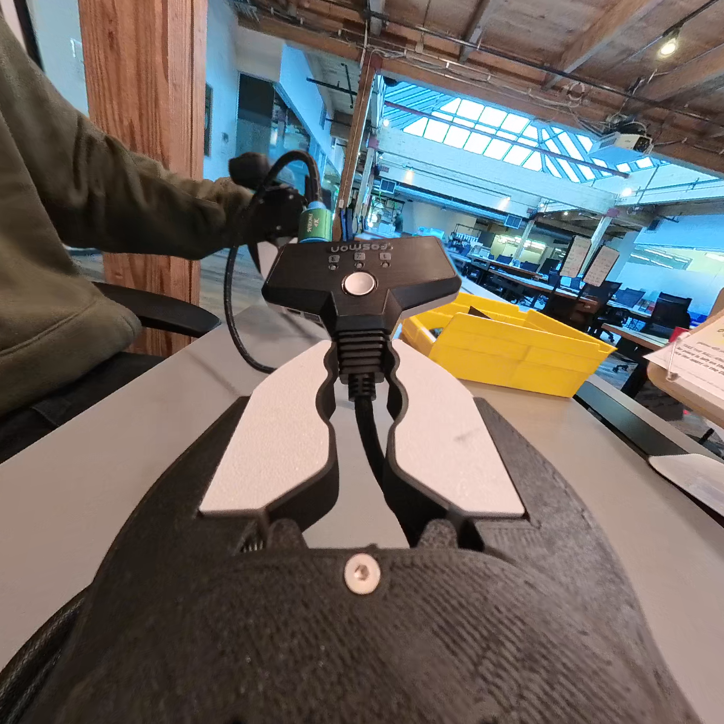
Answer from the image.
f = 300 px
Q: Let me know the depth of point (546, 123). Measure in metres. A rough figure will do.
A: About 4.5 m from the camera.
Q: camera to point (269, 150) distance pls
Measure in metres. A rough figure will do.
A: About 4.9 m from the camera.
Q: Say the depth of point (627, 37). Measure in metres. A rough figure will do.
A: Maybe 3.4 m.
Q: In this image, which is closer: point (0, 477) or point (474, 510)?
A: Point (474, 510) is in front.
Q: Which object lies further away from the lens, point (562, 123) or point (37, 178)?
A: point (562, 123)
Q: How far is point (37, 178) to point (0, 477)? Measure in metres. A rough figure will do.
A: 0.3 m
